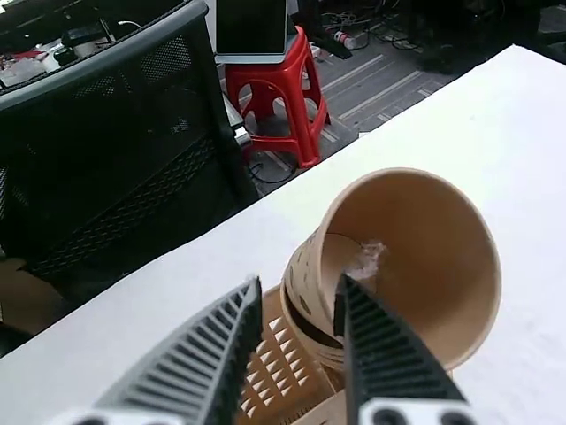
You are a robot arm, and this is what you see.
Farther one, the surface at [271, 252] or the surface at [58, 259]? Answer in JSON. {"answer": "surface at [58, 259]"}
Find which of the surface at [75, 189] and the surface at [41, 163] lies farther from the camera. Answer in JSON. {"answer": "surface at [75, 189]"}
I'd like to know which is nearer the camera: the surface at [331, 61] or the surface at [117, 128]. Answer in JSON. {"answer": "surface at [117, 128]"}
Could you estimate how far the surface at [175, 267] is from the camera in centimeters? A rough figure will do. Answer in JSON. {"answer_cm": 46}
